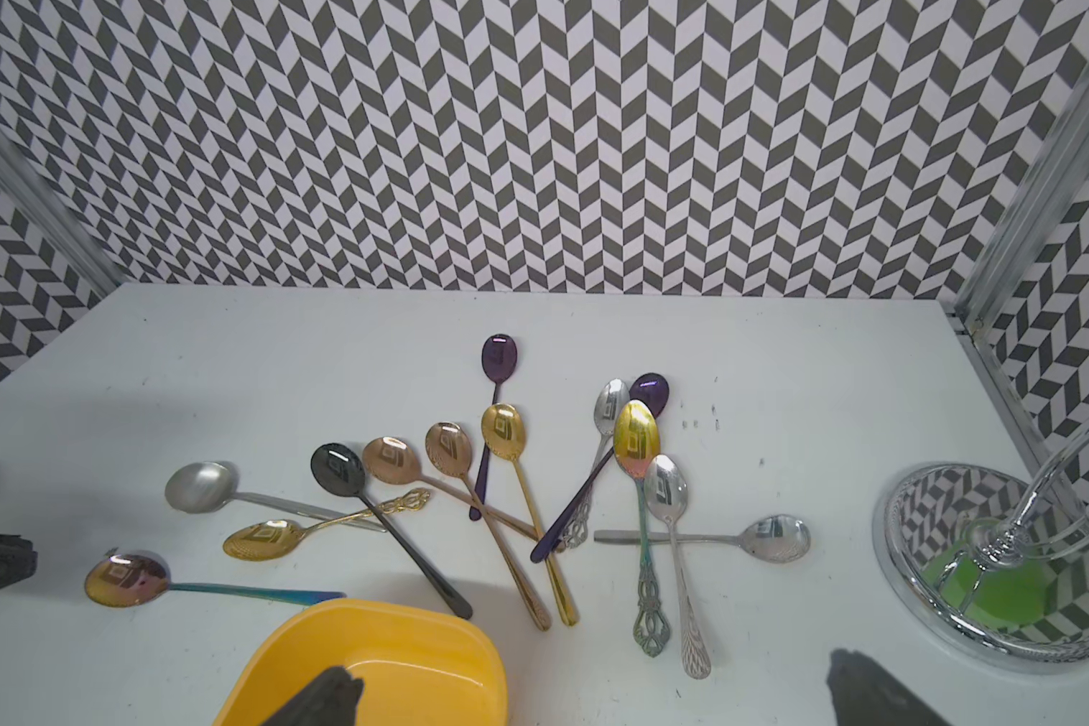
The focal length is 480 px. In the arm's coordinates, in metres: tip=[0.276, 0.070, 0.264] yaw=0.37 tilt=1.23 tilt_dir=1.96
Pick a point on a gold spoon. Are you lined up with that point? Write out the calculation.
Gold spoon: at (502, 423)
Where the gripper would land if it went straight down: below the image
Gap right in the image ≈ -0.071 m
Gap up in the image ≈ 0.275 m
Image right, in the arm's axes = (cos(yaw), sin(yaw)) = (cos(0.37), sin(0.37)) = (0.932, 0.362)
Image up, in the arm's axes = (-sin(yaw), cos(yaw)) = (-0.362, 0.932)
Move = gap right · image right + gap up · image up = -0.071 · (0.932, 0.362) + 0.275 · (-0.362, 0.932) = (-0.166, 0.231) m
New position = tip + move = (0.276, 0.070) + (-0.166, 0.231) = (0.110, 0.301) m
Distance to move = √((-0.166)² + 0.231²) = 0.284 m
Lined up (within 0.02 m)? 0.284 ≥ 0.02, so no
